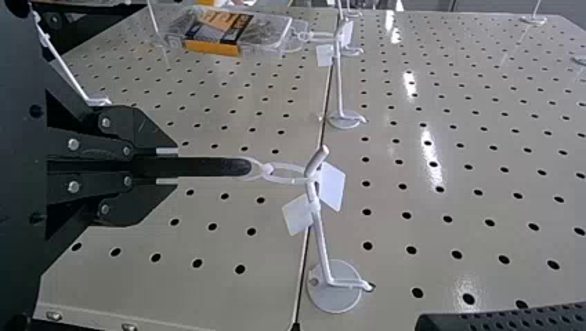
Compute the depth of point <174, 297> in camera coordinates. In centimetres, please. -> 18.1cm
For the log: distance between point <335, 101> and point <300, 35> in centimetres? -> 10.2cm
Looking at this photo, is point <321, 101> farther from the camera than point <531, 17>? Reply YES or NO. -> NO
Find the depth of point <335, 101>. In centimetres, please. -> 34.0cm
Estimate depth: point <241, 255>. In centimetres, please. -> 20.0cm
